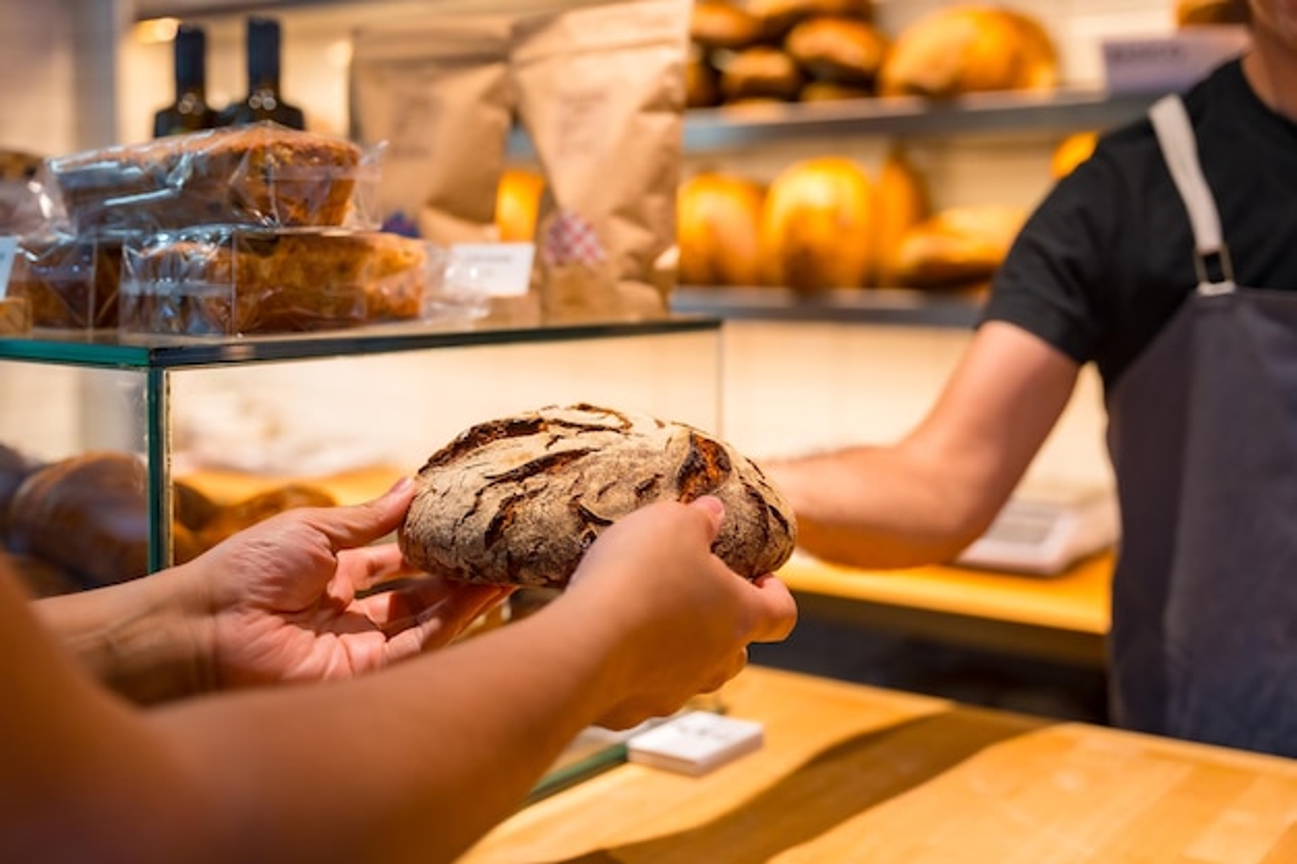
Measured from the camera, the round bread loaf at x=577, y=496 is 4 feet away.
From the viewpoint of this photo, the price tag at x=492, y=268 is 6 feet away.
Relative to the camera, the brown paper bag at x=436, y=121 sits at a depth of 6 feet.
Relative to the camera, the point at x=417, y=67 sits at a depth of 6 feet.
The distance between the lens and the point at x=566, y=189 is 6 feet.
